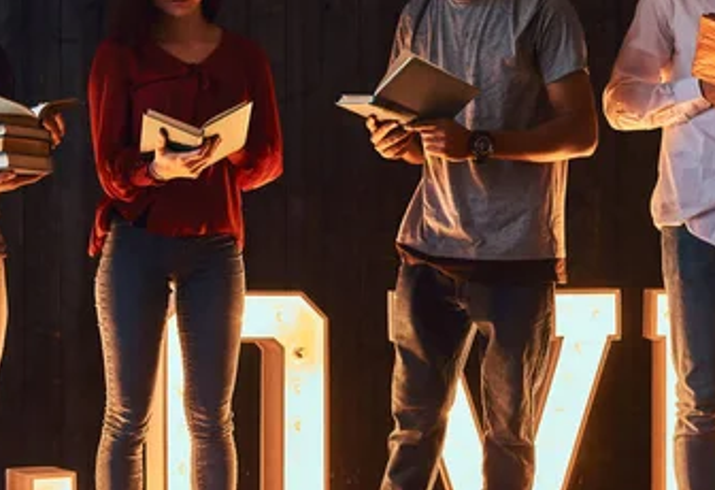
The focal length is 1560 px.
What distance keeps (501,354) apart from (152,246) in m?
0.80

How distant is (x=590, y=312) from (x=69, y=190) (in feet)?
4.65

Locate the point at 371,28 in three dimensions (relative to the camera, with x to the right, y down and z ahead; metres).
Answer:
(0.04, -0.58, 4.17)

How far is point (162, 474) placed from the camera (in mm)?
3620

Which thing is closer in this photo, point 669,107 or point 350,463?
point 669,107

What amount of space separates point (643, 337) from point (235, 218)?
1.32m

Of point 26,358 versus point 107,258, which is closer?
point 107,258

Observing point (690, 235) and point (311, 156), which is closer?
point (690, 235)

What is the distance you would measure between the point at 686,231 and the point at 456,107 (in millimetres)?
620

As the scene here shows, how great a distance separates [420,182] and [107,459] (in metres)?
1.05

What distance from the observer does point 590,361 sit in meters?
3.82

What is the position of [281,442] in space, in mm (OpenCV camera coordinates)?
(-180, 469, 3715)

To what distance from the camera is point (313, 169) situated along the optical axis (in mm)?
4190

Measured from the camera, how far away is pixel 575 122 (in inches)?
134

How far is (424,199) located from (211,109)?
1.76 ft

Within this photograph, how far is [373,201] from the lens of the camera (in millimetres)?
4198

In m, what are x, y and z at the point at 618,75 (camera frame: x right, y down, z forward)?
(0.60, -0.39, 3.60)

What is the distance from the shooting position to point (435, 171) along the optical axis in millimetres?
3524

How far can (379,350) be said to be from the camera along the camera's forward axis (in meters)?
4.22

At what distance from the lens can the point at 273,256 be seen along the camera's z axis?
4.19 metres

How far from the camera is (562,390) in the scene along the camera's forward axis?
380 centimetres
